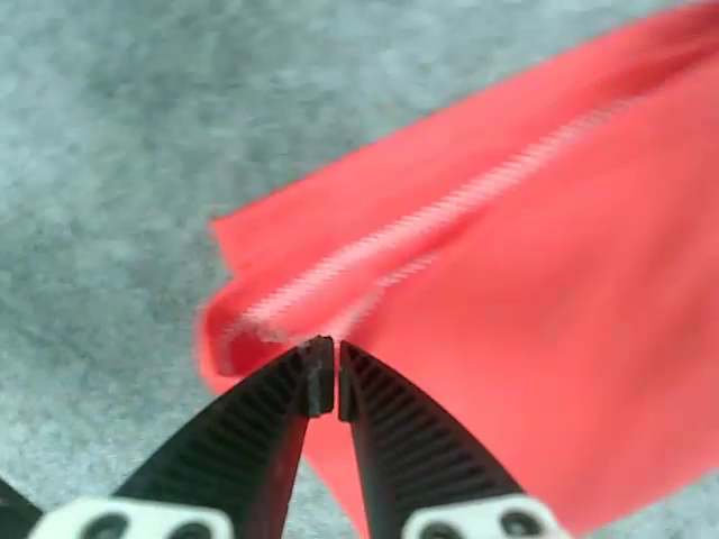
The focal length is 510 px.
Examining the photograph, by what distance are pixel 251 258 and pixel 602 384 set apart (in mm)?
139

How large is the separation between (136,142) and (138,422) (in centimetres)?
11.9

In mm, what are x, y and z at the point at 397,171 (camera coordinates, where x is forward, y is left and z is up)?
(156, -8, 31)

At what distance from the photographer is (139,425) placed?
21.1 cm

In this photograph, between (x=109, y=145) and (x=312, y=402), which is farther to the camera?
(x=109, y=145)

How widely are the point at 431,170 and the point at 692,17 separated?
3.13 inches

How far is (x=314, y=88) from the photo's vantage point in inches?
5.74

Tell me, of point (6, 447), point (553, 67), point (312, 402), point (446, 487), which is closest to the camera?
point (446, 487)

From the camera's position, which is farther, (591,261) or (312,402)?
(591,261)

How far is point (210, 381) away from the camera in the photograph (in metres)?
0.20

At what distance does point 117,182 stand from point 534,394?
0.17 m

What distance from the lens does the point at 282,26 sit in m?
0.14

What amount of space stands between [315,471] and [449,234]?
12.5cm

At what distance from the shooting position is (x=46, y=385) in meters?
0.20

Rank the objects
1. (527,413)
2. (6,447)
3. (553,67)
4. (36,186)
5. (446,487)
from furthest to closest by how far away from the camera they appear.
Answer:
(6,447) > (527,413) > (36,186) > (553,67) > (446,487)

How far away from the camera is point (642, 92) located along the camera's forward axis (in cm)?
14.4

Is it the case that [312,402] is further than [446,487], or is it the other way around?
[312,402]

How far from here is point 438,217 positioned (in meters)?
0.16

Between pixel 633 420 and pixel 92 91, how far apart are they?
0.22 metres

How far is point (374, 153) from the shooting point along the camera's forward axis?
15.4 cm

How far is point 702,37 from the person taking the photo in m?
0.14

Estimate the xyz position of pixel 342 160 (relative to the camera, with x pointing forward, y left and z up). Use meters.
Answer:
(0.155, 0.009, 0.034)

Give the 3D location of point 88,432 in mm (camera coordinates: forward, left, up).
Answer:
(214, 119, -69)
